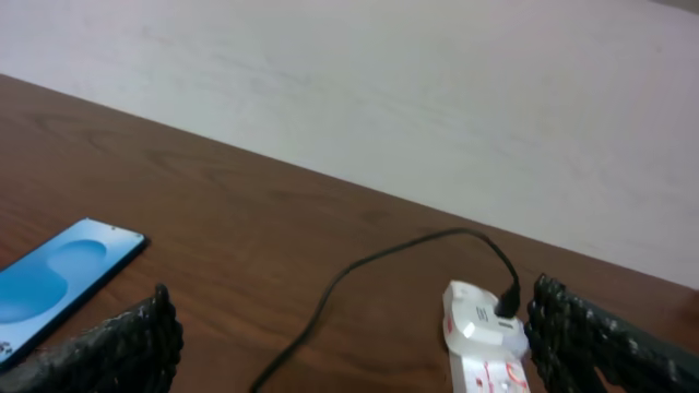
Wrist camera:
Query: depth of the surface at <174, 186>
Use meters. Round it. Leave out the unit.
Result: 0.48
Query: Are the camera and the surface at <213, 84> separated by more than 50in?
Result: No
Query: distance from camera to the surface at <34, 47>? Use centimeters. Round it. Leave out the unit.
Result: 60
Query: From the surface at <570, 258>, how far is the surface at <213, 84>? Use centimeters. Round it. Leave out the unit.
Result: 64
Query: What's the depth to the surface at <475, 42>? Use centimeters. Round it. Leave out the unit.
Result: 48
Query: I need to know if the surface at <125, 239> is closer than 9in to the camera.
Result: No
